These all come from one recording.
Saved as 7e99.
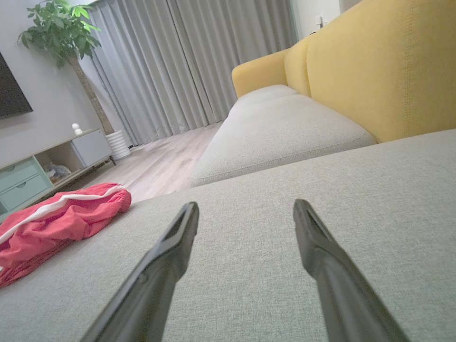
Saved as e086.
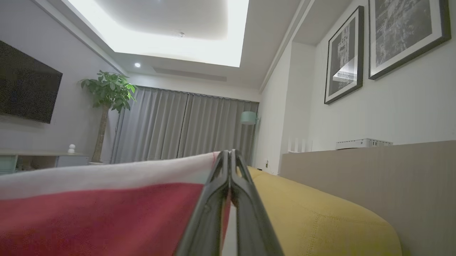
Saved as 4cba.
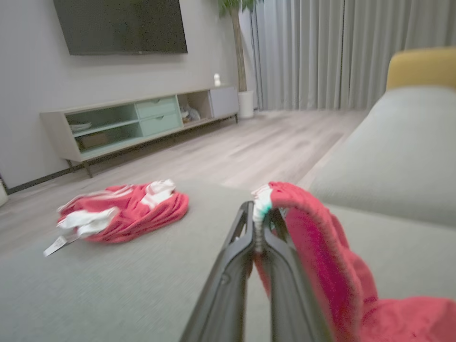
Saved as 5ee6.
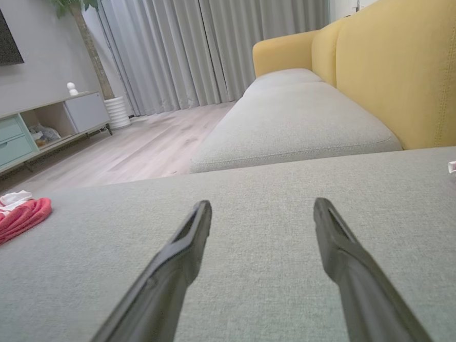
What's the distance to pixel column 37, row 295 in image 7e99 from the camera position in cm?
around 32.0 centimetres
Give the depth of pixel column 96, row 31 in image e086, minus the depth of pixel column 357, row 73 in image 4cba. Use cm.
-54.4 centimetres
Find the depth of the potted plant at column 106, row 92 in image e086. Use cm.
around 295.6 centimetres
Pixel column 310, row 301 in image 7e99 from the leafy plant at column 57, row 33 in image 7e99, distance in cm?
around 376.5 centimetres
